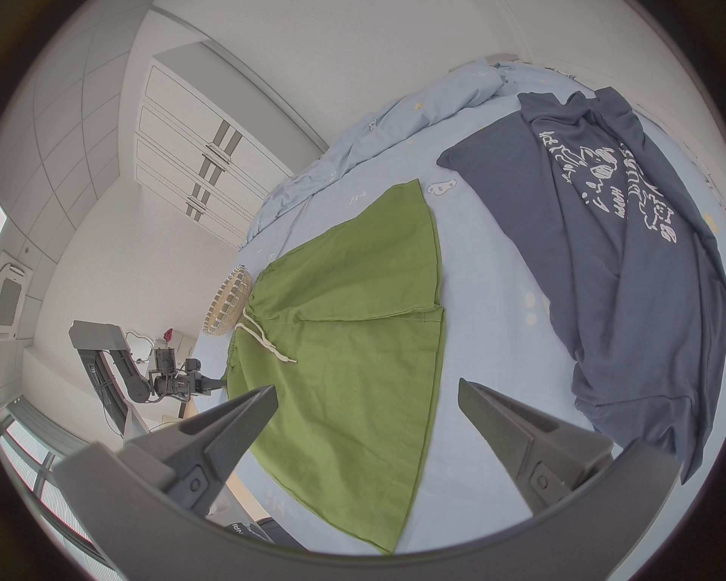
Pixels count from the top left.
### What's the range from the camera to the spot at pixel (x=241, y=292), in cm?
52.6 cm

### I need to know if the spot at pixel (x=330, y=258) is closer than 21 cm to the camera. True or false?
false

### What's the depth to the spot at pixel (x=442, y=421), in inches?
5.8 in

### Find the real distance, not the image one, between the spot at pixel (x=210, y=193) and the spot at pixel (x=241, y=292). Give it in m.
1.667 m

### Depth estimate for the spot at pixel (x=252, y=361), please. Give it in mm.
345 mm

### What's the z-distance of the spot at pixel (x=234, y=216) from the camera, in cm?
171.3 cm

